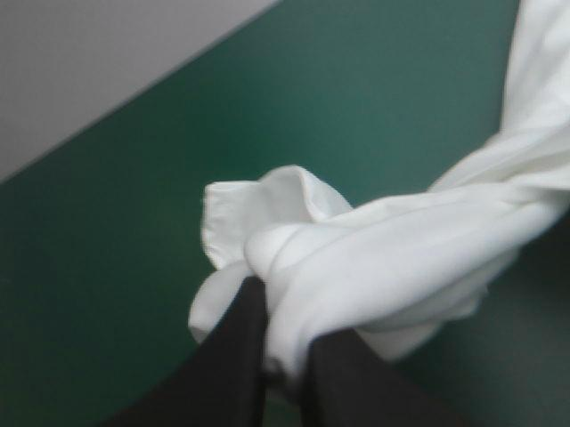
depth reading for pixel <55, 150> (millimeters) ... 560
camera-to-pixel <445, 71> distance (millimeters) ... 396
lens-to-pixel <565, 386> distance (millimeters) ... 234
d(pixel <252, 118>, pixel <36, 337>) (millimeters) ... 336
